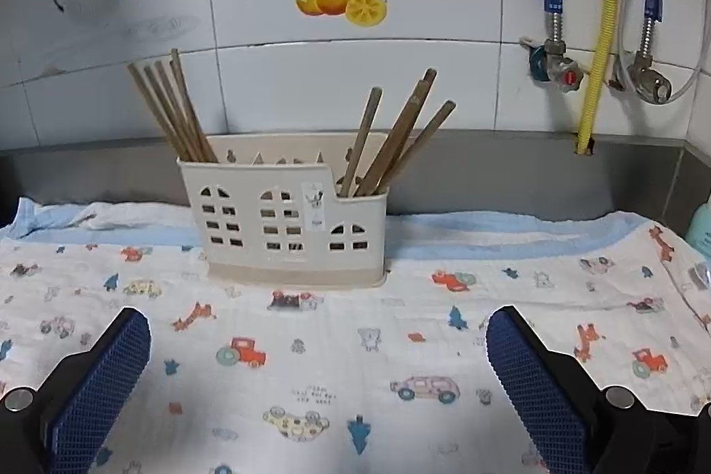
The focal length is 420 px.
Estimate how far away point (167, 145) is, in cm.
50.5
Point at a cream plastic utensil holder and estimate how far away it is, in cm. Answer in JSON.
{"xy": [273, 220], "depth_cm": 38.9}
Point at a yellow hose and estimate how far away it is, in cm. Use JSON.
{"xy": [613, 2], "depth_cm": 34.2}
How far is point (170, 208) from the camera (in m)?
0.532
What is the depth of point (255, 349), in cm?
35.8
